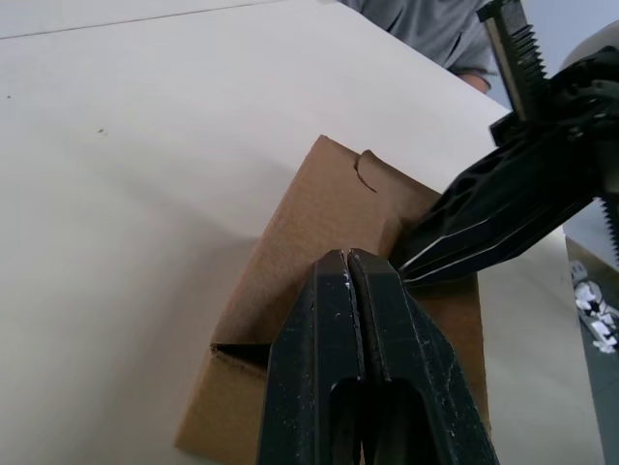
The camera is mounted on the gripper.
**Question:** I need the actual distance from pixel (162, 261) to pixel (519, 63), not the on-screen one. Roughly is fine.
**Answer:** 15 centimetres

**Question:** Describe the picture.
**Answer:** Black robot grippers reach toward an open brown cardboard box on a white table, with part of a person in the background.

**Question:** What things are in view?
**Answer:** An open cardboard box, a white table, black robot grippers, and part of a person in grey clothing are in view.

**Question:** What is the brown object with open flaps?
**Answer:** A cardboard box

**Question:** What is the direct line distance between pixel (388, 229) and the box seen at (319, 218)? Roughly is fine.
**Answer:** 3 centimetres

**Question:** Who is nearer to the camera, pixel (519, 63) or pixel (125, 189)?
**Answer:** pixel (519, 63)

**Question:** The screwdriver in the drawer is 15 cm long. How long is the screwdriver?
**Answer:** 15 cm

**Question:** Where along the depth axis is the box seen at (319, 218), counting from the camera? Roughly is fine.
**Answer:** 11 centimetres

